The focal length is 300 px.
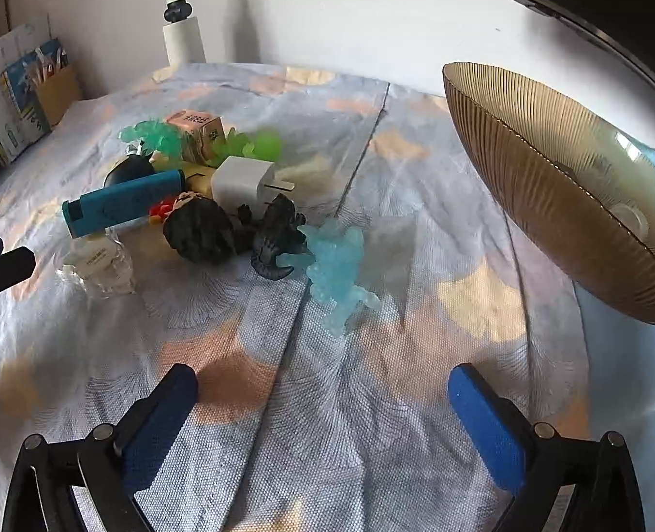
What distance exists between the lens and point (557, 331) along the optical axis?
4.70 inches

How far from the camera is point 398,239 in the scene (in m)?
0.155

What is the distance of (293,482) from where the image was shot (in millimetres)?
84

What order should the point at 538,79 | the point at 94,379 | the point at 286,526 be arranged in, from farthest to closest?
1. the point at 538,79
2. the point at 94,379
3. the point at 286,526

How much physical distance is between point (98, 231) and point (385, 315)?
0.561 ft

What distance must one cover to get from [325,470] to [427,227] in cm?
13.3

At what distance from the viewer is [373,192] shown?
180 mm

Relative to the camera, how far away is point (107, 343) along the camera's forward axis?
0.115 m

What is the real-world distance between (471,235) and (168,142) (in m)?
0.199

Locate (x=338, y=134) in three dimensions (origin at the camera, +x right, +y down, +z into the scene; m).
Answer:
(0.009, -0.107, 0.226)

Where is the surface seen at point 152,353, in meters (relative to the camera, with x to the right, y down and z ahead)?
(-0.079, 0.039, 0.113)

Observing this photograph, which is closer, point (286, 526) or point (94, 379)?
point (286, 526)

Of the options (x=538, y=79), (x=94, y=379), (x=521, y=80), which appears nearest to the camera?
(x=94, y=379)

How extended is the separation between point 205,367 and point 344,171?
14.7 cm

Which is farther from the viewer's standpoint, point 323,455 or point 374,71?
point 374,71

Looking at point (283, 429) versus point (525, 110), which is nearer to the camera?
point (283, 429)

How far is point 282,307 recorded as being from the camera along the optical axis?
0.129 metres

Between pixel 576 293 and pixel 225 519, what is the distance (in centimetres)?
21.1

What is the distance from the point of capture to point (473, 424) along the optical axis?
0.269ft

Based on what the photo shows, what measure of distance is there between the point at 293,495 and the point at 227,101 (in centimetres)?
33.6

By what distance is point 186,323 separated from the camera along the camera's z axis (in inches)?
4.85

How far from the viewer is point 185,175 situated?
0.177 metres

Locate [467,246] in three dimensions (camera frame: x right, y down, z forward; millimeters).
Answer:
(78, -11, 153)
